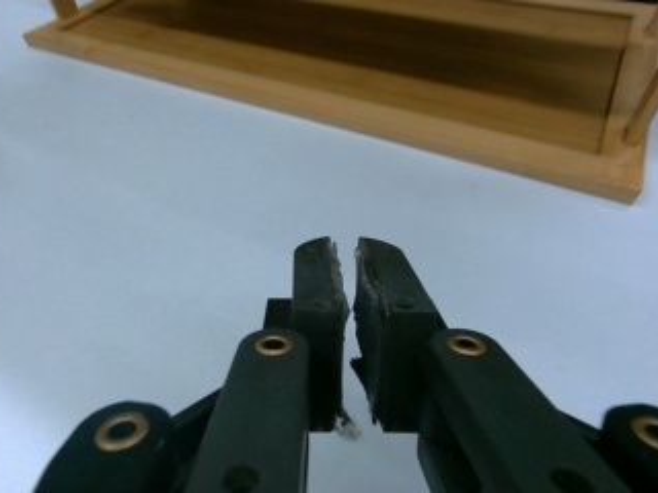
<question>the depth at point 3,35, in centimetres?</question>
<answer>Estimated at 39.1 centimetres.</answer>
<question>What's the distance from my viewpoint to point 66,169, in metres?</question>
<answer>It's 0.259 metres away.</answer>
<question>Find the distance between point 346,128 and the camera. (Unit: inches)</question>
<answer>About 10.7 inches from the camera.</answer>
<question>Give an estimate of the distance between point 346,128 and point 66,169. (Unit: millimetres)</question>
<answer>170 millimetres or so.</answer>
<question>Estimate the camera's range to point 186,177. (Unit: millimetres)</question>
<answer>249 millimetres from the camera.</answer>
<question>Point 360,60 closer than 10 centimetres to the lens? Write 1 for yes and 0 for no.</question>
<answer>0</answer>
